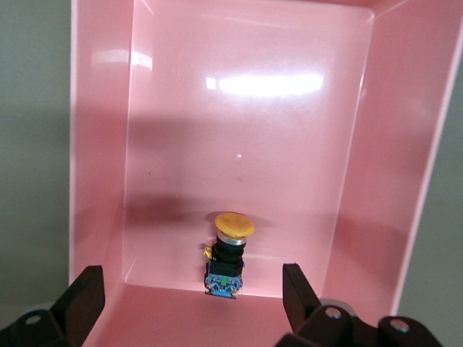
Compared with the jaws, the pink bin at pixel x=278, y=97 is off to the right.
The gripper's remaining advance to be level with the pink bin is 13.4 cm.
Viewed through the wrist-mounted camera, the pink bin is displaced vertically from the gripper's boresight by 10.3 cm up.
